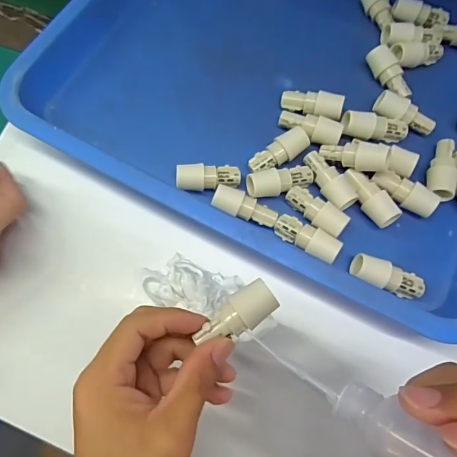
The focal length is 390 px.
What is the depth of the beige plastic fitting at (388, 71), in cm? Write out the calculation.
Opposite edges: (378, 45), (405, 97)
Actual size ≈ 5.5 cm
Size in the image = √((405 - 378)² + (97 - 45)²) = 59 px
Depth = focal length × actual size / size in the image = 390 × 5.5 / 59 = 36.4 cm
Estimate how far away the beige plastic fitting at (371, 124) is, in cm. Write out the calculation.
Opposite edges: (341, 122), (408, 130)
Actual size ≈ 5.9 cm
Size in the image = √((408 - 341)² + (130 - 122)²) = 67 px
Depth = focal length × actual size / size in the image = 390 × 5.9 / 67 = 34.3 cm
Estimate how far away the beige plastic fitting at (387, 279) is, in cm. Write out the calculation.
Opposite edges: (351, 261), (424, 292)
Actual size ≈ 6.2 cm
Size in the image = √((424 - 351)² + (292 - 261)²) = 79 px
Depth = focal length × actual size / size in the image = 390 × 6.2 / 79 = 30.6 cm
